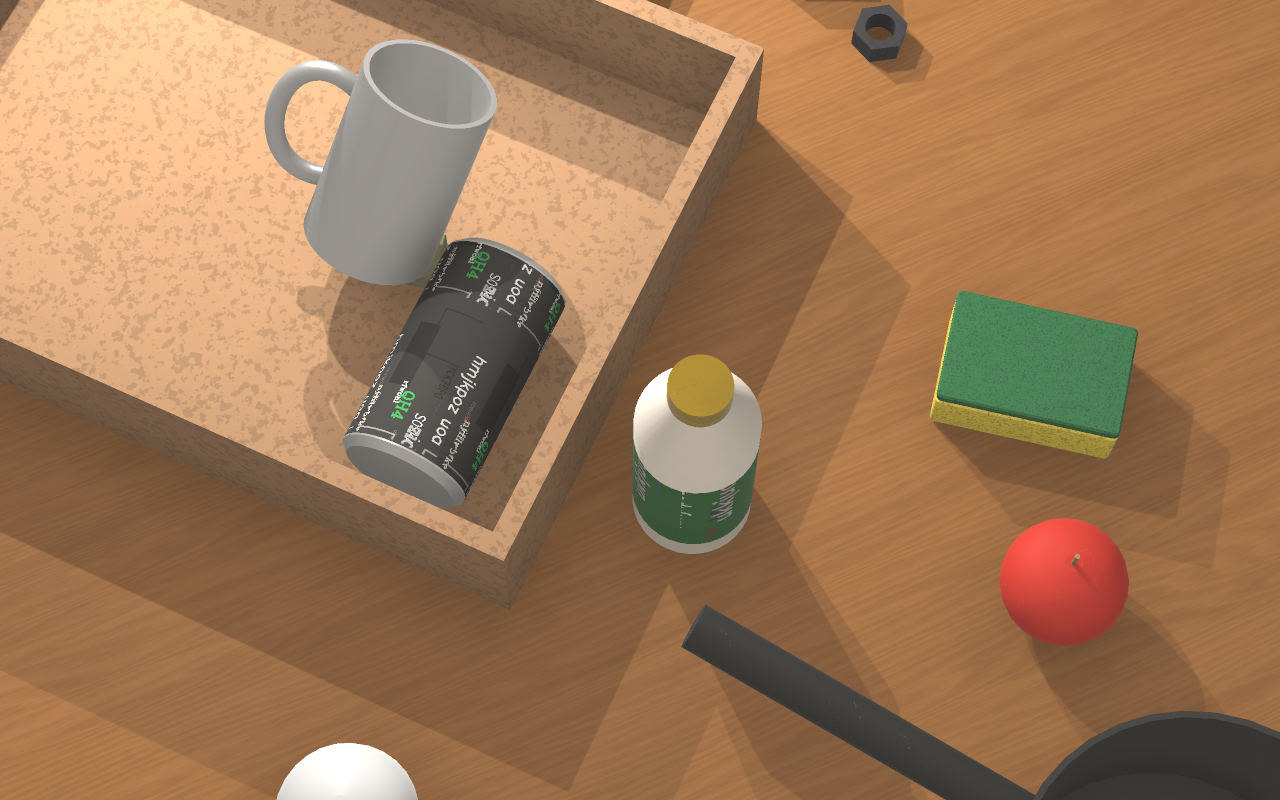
- distance from camera to the bottle @ [695, 455]: 3.8 feet.
- estimated depth of the mug @ [388, 156]: 4.0 feet.
- the can @ [455, 372] range from camera: 4.0 feet.
- the point at [674, 441] z distance from camera: 3.8 feet.
- the sponge @ [1034, 374] camera depth: 4.1 feet.
- depth to the point at [734, 640]: 3.6 feet.
